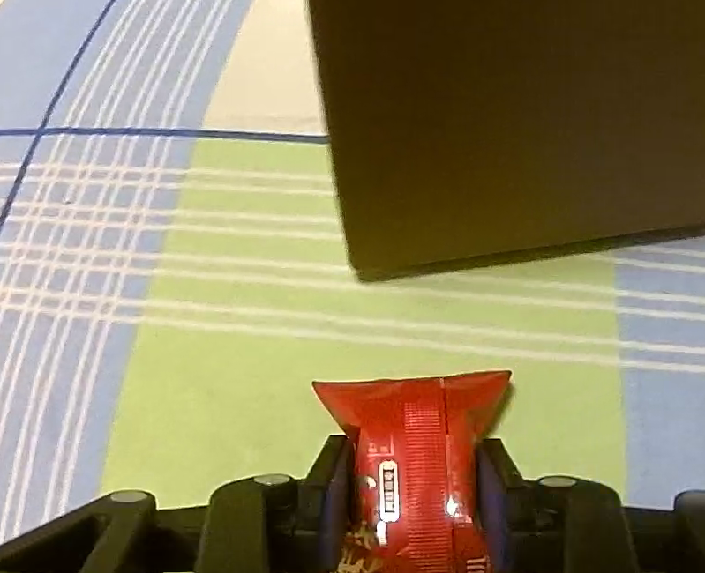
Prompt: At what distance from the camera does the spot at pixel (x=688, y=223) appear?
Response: approx. 19.1 cm

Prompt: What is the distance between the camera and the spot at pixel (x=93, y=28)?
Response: approx. 27.0 cm

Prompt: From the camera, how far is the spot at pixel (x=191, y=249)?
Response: approx. 21.0 cm

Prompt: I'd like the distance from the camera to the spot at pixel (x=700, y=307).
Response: approx. 18.6 cm

